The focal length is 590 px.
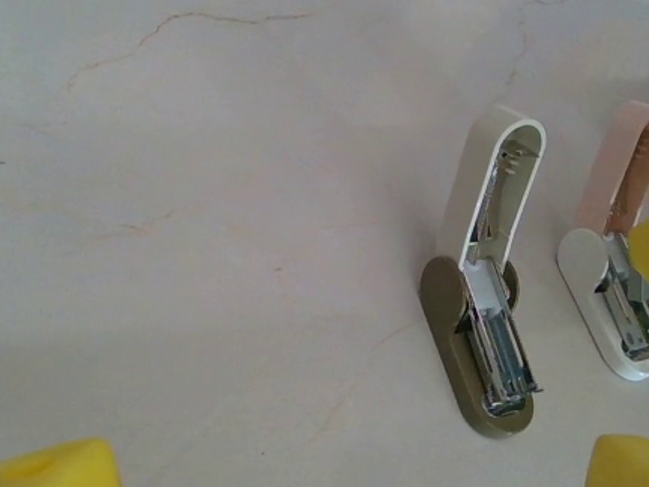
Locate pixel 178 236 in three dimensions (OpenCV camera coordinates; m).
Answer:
(-0.050, -0.002, 0.203)

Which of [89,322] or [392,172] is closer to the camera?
[89,322]

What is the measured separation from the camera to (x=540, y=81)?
0.340m

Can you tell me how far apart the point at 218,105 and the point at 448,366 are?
13.6 centimetres

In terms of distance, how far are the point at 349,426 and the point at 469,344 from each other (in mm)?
53

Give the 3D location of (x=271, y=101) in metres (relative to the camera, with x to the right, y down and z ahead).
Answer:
(-0.023, -0.061, 0.254)

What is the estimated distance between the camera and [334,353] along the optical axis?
0.200 m

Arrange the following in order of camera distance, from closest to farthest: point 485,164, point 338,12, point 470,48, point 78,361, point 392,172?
point 78,361
point 485,164
point 392,172
point 338,12
point 470,48

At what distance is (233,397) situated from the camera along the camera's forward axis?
0.593ft

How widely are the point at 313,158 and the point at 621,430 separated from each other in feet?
0.536

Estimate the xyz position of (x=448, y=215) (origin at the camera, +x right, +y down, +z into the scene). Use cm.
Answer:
(4.5, -1.0, 21.1)

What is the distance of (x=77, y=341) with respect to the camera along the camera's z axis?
0.174 metres

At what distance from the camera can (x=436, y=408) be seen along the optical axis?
0.203 m

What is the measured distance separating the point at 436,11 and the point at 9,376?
28.9 cm

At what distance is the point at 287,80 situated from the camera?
264mm

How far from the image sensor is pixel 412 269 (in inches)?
9.12

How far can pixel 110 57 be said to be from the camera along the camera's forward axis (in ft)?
0.772

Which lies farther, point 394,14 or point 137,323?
point 394,14

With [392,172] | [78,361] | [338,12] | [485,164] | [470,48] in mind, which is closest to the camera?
[78,361]

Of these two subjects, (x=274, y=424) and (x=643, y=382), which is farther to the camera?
(x=643, y=382)

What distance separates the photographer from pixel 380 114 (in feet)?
0.899

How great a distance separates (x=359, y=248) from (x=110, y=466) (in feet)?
0.482

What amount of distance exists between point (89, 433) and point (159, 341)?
0.033m
